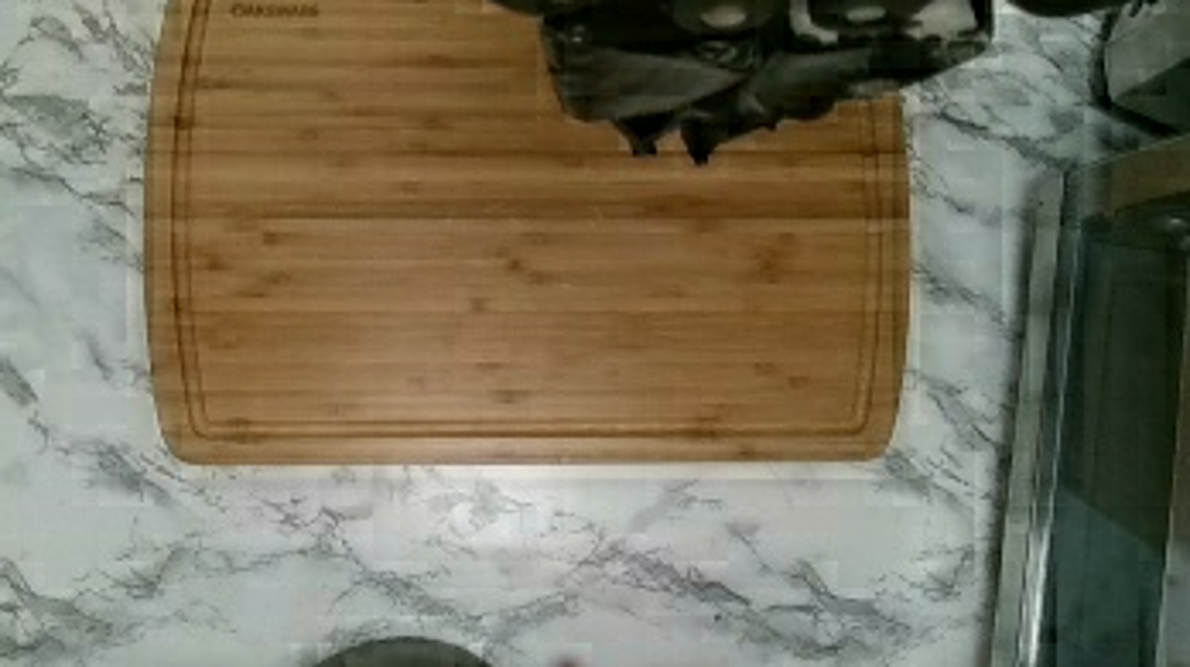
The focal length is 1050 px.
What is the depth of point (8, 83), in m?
0.60
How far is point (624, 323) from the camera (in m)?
0.58
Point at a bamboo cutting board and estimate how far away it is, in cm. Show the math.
Position in the image: (514, 275)
Edge pixels: (145, 203), (907, 203)
Span in pixels = 907 - 145 = 762 px
True span: about 42.0 cm
Distance = focal length * true span / span in pixels = 1050 * 42.0 / 762 = 57.9 cm
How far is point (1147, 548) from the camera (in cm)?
53.9
